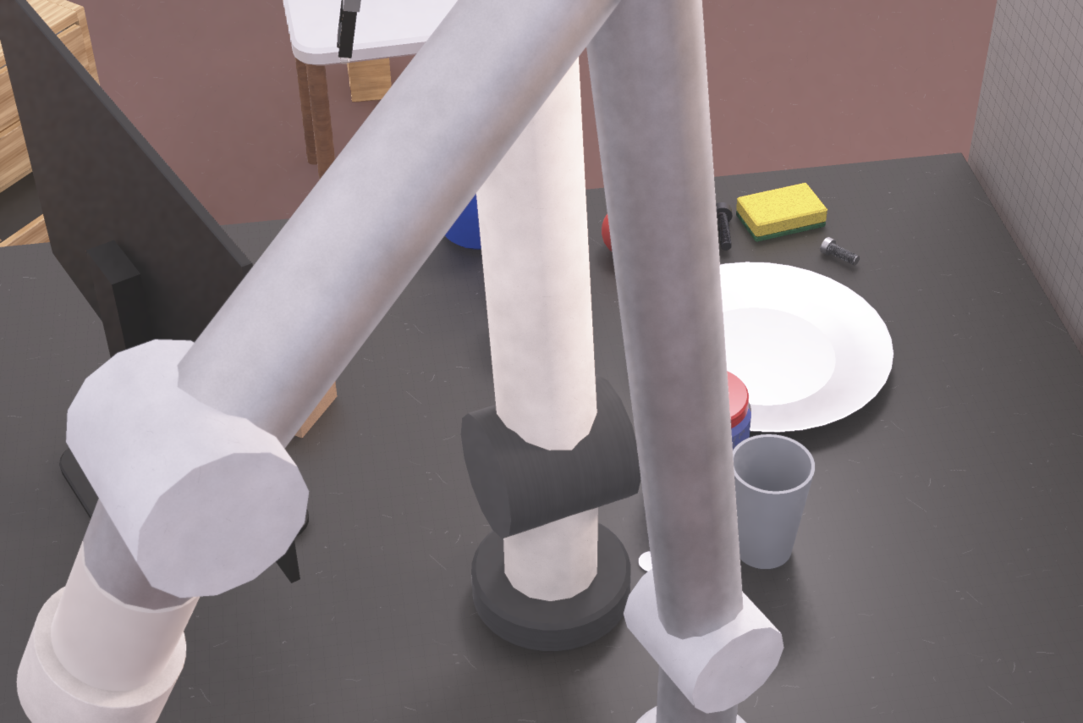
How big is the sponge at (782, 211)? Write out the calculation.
Real size ≈ 9.2 cm
Endpoints: (740, 221), (822, 203)
Size in the image = √((822 − 740)² + (221 − 203)²) = 84 px
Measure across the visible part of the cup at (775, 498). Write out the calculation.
Real size ≈ 11.7 cm
Endpoints: (772, 434), (780, 565)
Size in the image = √((780 − 772)² + (565 − 434)²) = 131 px
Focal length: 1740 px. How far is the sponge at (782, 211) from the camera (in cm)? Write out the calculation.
Depth = focal length × real size / size in the image = 1740 × 9.2 / 84 = 190.6 cm
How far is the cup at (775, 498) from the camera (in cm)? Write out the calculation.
Depth = focal length × real size / size in the image = 1740 × 11.7 / 131 = 155.4 cm
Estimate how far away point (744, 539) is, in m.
1.520
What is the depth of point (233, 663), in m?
1.463
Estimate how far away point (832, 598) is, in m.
1.511
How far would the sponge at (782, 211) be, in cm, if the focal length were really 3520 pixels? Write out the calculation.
Depth = focal length × real size / size in the image = 3520 × 9.2 / 84 = 385.5 cm
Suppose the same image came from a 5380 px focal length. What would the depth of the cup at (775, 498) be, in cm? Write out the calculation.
Depth = focal length × real size / size in the image = 5380 × 11.7 / 131 = 480.5 cm
